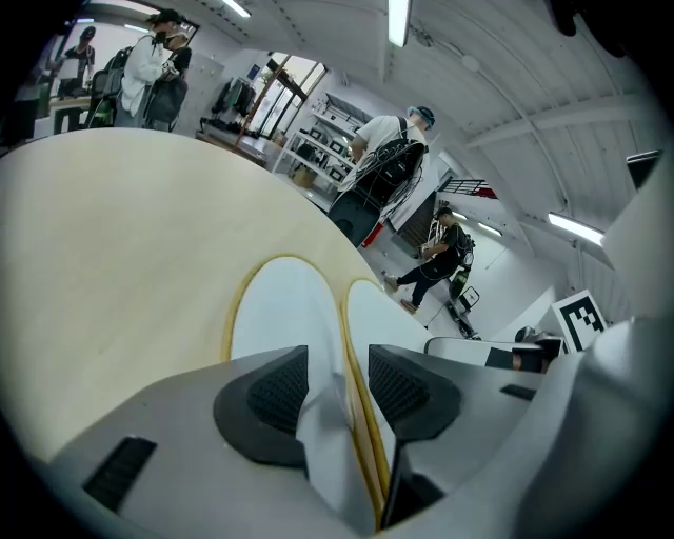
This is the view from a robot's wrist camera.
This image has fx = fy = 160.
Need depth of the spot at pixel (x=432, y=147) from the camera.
Maybe 224.8 centimeters.
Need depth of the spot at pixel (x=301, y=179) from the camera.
Maybe 258.6 centimeters.
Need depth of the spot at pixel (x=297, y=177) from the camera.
Maybe 258.6 centimeters.
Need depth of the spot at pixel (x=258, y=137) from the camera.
Maybe 471.5 centimeters.
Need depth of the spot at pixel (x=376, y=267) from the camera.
Maybe 265.2 centimeters.
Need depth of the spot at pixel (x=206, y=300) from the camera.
Maybe 10.2 centimeters.
